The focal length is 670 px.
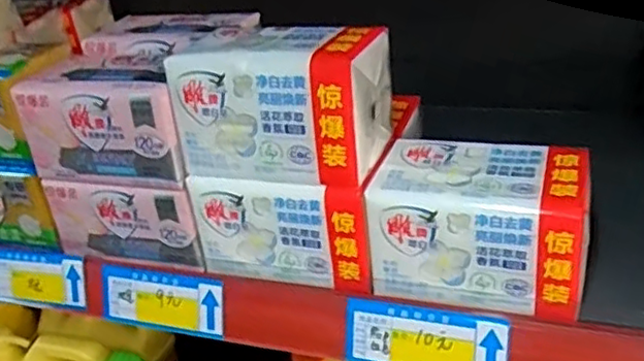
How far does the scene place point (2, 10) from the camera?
52.8 cm

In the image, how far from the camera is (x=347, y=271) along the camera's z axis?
14.77 inches

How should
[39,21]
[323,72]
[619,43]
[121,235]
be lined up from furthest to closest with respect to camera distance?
[619,43], [39,21], [121,235], [323,72]

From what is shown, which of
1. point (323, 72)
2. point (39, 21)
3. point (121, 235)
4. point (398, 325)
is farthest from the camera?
point (39, 21)

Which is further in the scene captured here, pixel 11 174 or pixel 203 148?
pixel 11 174

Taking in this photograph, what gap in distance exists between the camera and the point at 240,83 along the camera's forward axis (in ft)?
1.143

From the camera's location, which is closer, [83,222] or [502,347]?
[502,347]

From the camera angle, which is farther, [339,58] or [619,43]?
[619,43]

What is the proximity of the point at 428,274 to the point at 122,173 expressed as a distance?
18.8cm

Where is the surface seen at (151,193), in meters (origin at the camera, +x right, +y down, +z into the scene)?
(-0.102, 0.008, 0.398)

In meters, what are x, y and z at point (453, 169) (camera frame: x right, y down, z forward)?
(0.070, -0.006, 0.361)

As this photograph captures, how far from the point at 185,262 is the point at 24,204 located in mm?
121

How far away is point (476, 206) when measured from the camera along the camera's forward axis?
33.1 centimetres

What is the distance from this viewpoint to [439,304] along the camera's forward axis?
0.363m

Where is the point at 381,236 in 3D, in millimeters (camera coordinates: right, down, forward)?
(32, 30, 357)

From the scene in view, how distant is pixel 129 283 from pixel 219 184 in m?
0.104

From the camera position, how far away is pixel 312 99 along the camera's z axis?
338 mm

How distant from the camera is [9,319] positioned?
67.1cm

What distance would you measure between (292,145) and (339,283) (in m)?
0.085

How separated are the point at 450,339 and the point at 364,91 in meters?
0.141

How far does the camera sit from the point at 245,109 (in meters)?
0.353

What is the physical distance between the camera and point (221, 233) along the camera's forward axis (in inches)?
15.49

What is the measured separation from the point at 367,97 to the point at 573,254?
0.127 metres
